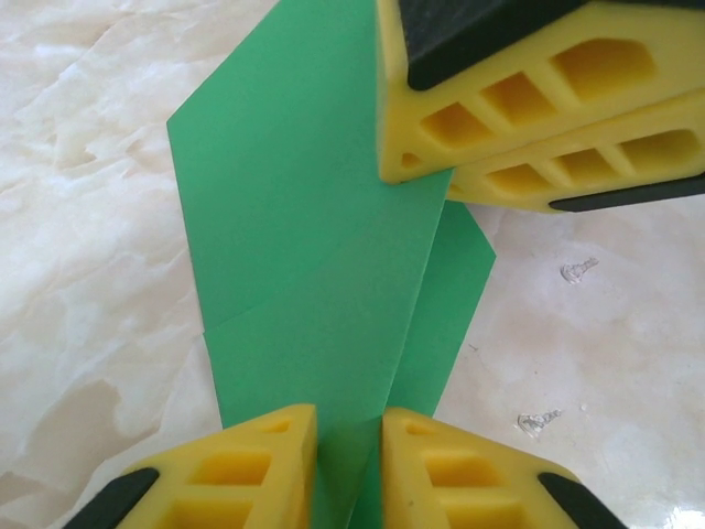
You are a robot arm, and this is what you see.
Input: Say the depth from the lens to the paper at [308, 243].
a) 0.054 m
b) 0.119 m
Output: b
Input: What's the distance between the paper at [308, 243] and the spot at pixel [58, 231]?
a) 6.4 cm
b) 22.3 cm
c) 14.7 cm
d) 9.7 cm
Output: d
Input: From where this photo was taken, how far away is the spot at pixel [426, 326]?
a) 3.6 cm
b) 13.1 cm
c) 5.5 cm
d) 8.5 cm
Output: b
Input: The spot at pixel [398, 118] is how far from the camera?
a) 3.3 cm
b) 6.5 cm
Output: b
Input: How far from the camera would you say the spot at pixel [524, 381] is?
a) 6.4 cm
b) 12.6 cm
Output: b
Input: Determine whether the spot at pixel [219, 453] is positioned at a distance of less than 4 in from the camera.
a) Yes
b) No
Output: a
